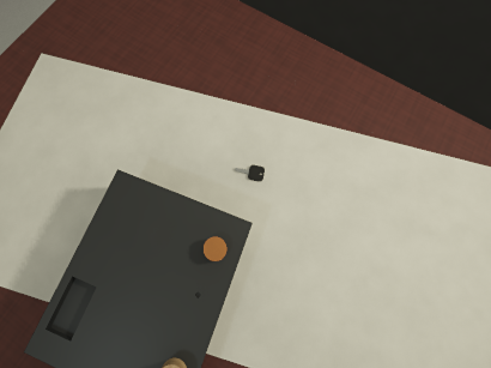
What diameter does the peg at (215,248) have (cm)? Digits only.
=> 2.2
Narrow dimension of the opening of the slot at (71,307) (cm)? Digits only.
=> 2.7
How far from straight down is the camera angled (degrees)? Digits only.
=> 15
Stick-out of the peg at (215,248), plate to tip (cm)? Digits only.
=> 1.5
